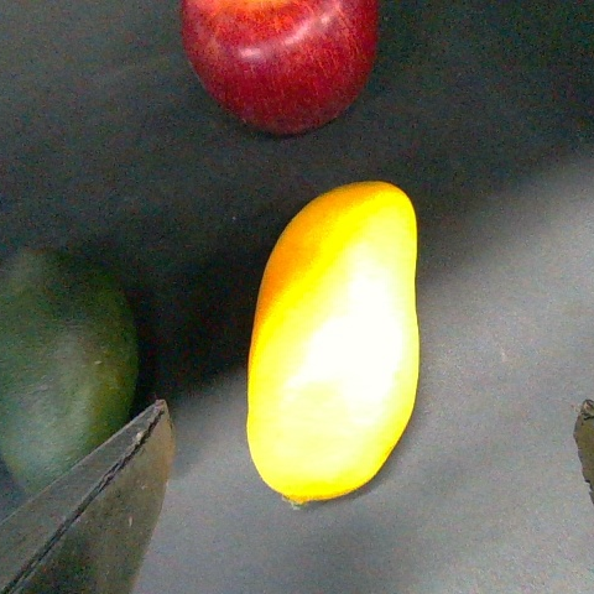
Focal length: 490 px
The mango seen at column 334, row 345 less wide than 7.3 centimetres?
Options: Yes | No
Yes
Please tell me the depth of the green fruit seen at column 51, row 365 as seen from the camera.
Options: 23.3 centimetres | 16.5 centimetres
16.5 centimetres
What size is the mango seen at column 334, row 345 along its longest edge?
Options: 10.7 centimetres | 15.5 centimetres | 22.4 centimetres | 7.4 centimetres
10.7 centimetres
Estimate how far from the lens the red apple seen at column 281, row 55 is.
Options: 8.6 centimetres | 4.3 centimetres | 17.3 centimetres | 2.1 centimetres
17.3 centimetres
